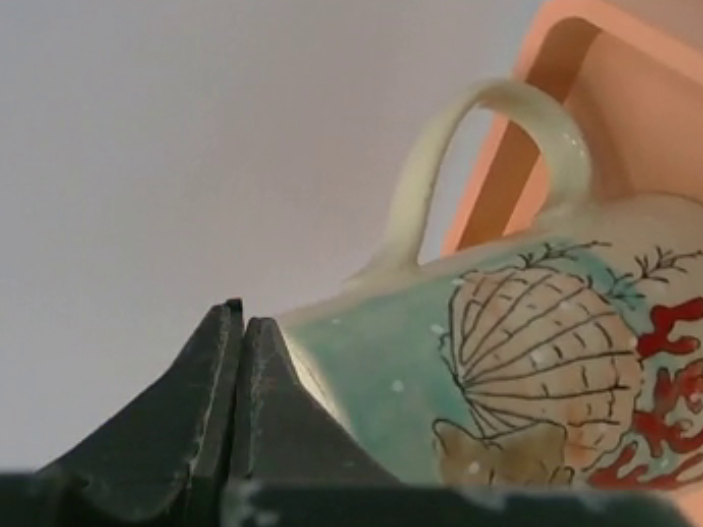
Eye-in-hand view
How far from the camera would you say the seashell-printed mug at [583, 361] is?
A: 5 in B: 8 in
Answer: B: 8 in
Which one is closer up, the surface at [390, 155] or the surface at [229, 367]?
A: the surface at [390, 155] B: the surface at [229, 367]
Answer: B: the surface at [229, 367]
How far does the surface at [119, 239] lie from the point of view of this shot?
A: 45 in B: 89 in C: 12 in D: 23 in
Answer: C: 12 in
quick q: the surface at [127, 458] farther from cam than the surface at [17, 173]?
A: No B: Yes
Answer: A: No
